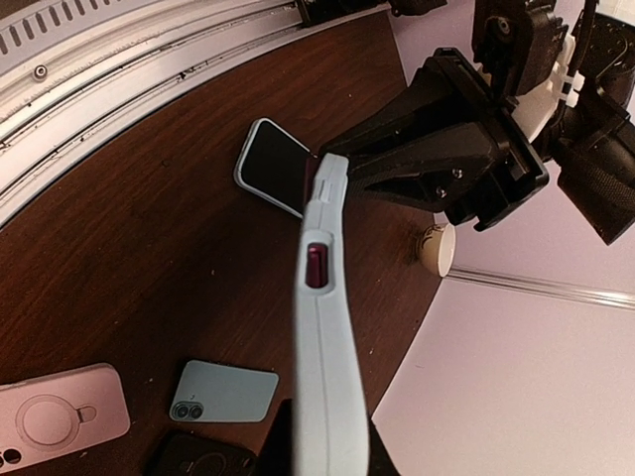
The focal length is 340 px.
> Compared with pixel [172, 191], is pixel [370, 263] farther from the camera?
yes
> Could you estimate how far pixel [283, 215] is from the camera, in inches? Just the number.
15.0
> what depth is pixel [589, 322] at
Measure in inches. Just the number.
26.0
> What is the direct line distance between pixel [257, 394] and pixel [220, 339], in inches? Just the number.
3.8
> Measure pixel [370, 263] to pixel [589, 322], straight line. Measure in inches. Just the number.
25.5
